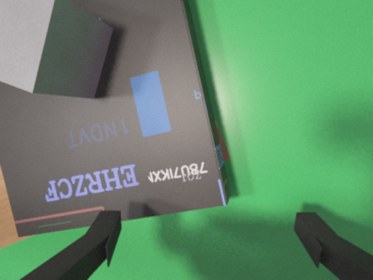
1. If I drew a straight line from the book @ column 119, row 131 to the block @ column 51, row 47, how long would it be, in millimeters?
61 millimeters.
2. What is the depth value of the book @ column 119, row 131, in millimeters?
175 millimeters.
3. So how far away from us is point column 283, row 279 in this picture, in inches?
7.4 inches.
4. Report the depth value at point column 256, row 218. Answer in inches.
7.4 inches.
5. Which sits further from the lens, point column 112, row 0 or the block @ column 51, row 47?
Point column 112, row 0.
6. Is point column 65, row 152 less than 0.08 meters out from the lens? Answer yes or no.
No.
